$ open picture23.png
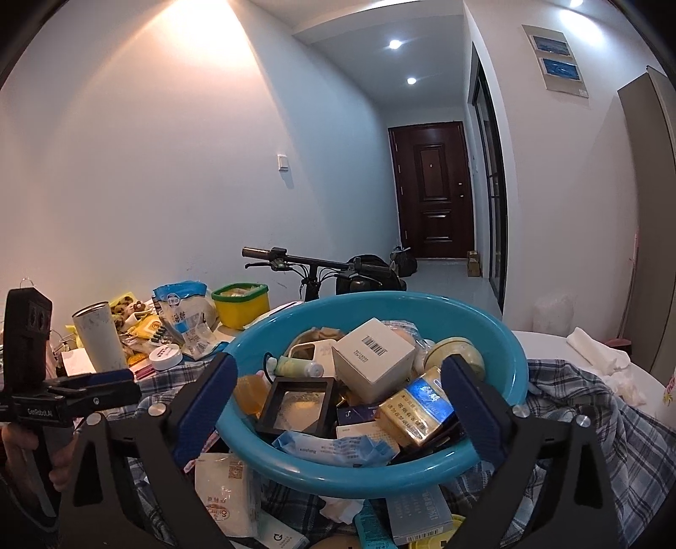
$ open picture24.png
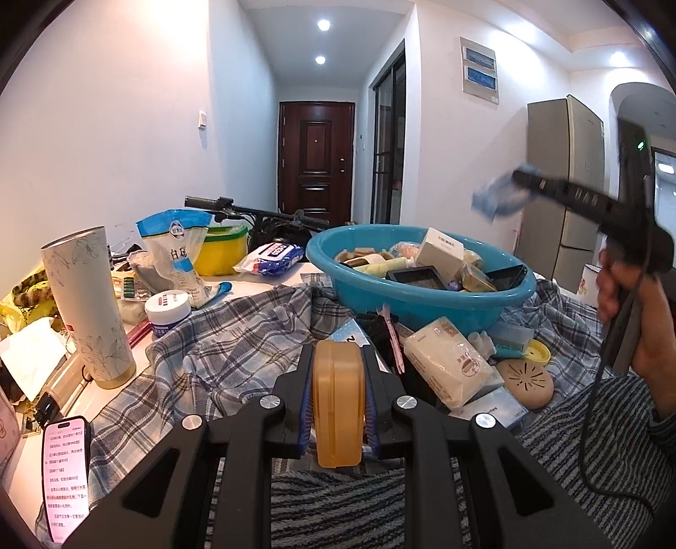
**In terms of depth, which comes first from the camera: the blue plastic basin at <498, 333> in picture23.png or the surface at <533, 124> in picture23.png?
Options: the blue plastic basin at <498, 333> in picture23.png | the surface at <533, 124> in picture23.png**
the blue plastic basin at <498, 333> in picture23.png

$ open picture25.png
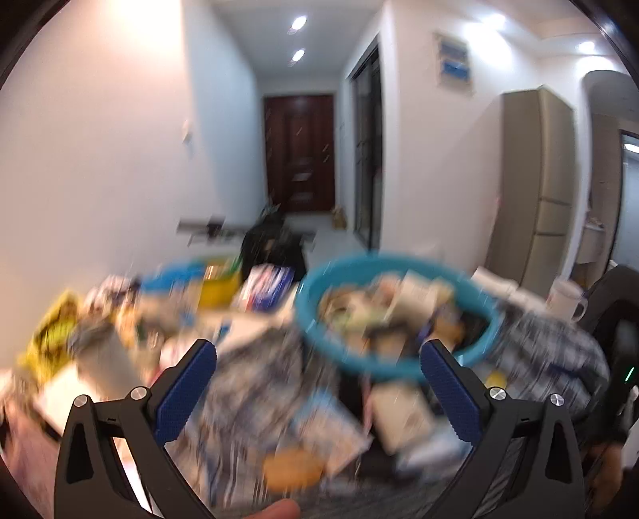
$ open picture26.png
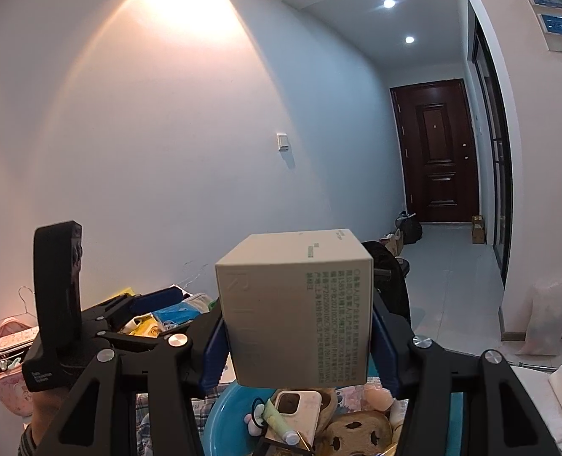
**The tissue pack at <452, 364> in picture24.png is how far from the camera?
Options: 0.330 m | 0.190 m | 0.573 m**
0.190 m

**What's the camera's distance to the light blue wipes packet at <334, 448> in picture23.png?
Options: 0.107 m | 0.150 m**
0.150 m

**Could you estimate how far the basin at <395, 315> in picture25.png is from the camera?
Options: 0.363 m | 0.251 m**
0.363 m

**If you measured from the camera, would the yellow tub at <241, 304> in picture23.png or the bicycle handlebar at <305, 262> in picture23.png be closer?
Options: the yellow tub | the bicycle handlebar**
the yellow tub

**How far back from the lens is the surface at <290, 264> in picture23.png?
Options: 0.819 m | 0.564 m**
0.819 m

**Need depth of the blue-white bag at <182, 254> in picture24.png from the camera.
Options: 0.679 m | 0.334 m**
0.334 m

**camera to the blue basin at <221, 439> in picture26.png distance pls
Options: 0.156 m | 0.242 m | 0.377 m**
0.242 m

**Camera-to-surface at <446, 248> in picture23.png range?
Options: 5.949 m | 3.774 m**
3.774 m

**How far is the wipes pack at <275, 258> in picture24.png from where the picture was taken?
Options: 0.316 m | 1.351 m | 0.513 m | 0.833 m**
0.513 m

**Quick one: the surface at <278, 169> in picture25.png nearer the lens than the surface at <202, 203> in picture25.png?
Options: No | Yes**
No

